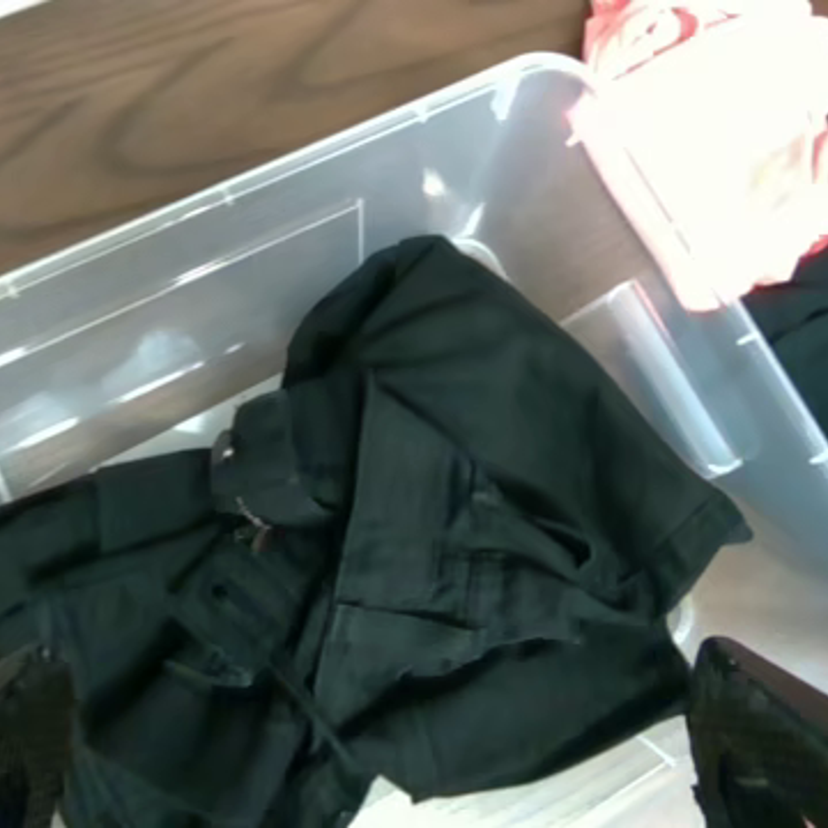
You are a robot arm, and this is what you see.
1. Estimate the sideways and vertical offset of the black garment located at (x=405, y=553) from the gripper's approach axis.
To center the black garment located at (x=405, y=553) on the tool axis, the gripper moves 1.8 cm right and 10.8 cm down.
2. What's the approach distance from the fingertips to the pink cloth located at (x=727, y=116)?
Measured along the approach axis, the fingertips are short of the pink cloth located at (x=727, y=116) by 35.3 cm.
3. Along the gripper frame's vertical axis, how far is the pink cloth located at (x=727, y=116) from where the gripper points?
The up/down move of the end effector in its own frame that lines it up with the pink cloth located at (x=727, y=116) is 4.2 cm up.
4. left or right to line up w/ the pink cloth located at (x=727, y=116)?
Compared with the jaws, the pink cloth located at (x=727, y=116) is off to the right.
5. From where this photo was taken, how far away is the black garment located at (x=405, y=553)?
The black garment located at (x=405, y=553) is at a depth of 29.8 cm.
